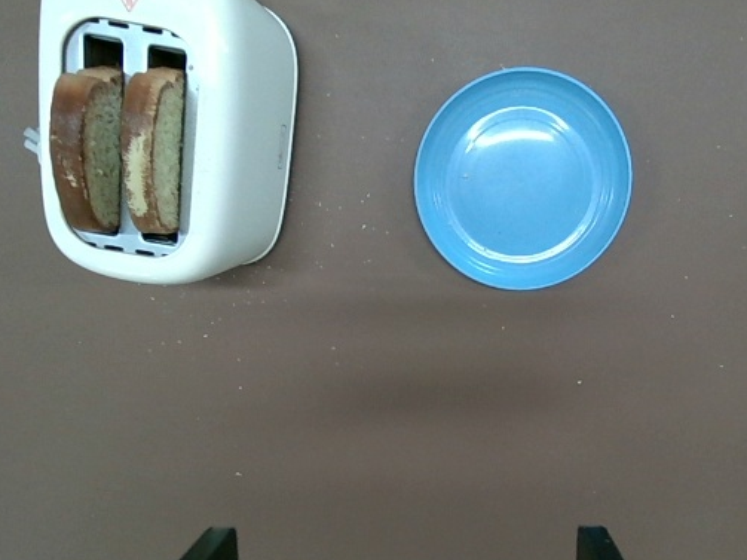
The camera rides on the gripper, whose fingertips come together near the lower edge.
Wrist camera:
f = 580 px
Prompt: What about the bread slice near column 152, row 122, within 60 centimetres of the jaw tips?
Response: Yes

Prompt: I need to point straight at the toaster near column 129, row 14. How much left/right, how much up/down? Round it.
Response: Left: 19 centimetres, up: 24 centimetres

Prompt: What is the current distance between the fingertips and the blue plate near column 522, row 167? Round it.
Response: 43 centimetres

Prompt: Tell me the along-axis distance from the gripper's tips to the toaster near column 129, row 14. Round it.
Response: 22 centimetres

